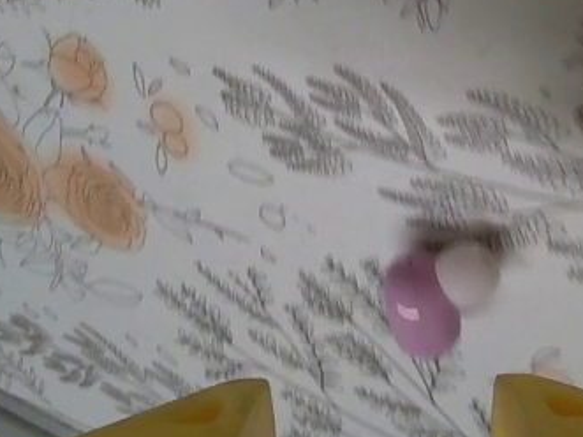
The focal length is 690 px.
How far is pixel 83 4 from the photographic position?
0.497 feet

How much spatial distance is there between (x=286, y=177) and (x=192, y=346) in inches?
2.91

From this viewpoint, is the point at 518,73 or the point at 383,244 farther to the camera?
the point at 383,244

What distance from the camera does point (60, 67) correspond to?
0.167 metres

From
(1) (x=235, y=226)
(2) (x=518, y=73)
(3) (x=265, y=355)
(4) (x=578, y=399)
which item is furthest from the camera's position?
(3) (x=265, y=355)

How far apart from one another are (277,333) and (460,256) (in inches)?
2.49

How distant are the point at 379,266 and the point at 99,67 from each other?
7.8 cm

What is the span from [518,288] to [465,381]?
0.102 ft

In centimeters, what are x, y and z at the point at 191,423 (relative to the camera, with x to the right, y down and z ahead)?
(-1.1, 2.3, 8.2)

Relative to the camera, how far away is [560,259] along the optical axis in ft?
0.400

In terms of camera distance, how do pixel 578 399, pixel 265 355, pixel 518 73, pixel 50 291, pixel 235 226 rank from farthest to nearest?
pixel 50 291
pixel 265 355
pixel 235 226
pixel 518 73
pixel 578 399

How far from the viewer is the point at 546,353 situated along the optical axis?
13.6 centimetres

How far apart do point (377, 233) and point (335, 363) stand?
4.5 cm

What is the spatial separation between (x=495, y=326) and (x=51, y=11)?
119 mm

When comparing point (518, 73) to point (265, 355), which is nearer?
point (518, 73)

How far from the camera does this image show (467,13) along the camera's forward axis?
106mm

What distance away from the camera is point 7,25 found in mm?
169

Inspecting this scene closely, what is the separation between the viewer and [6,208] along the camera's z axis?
214 mm

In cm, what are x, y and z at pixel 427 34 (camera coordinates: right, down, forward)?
(2.3, -3.1, 11.2)

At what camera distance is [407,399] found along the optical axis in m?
0.165

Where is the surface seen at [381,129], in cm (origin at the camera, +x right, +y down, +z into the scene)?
(1.7, -1.7, 12.8)

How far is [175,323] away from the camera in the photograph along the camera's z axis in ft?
0.655

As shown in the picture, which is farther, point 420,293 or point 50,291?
point 50,291
